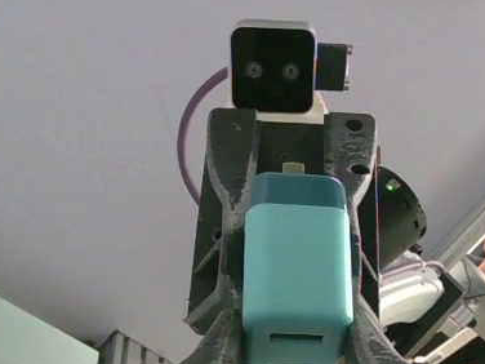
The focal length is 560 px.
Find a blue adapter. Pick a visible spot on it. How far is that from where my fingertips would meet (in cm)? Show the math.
Where the fingertips would meet: at (298, 321), depth ≈ 14.9 cm
Blue adapter: at (297, 267), depth ≈ 12.7 cm
Forward = object depth - fingertip depth = 12.7 - 14.9 = -2.2 cm
Right of the fingertips ≈ 0.0 cm
Down from the fingertips ≈ -1.5 cm
Total distance = √(forward² + right² + down²) = √((-2.2)² + 0.0² + (-1.5)²) = 2.7 cm
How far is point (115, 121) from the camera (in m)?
0.669
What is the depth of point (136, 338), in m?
0.795
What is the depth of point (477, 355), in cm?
157.6
